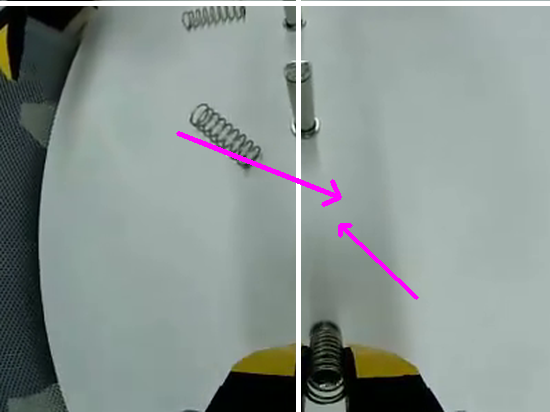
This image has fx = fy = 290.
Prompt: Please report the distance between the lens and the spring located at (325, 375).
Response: Approx. 9.7 cm

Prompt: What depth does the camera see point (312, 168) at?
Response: Approx. 16.6 cm

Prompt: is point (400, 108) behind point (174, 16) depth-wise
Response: No

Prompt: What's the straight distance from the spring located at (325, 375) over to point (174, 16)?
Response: Approx. 28.7 cm

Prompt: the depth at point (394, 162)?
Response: Approx. 15.9 cm

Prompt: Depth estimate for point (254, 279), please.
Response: Approx. 15.9 cm

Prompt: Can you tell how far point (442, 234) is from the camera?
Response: Approx. 14.7 cm

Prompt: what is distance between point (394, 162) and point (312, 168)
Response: Approx. 4.9 cm

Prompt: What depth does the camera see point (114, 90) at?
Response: Approx. 20.7 cm

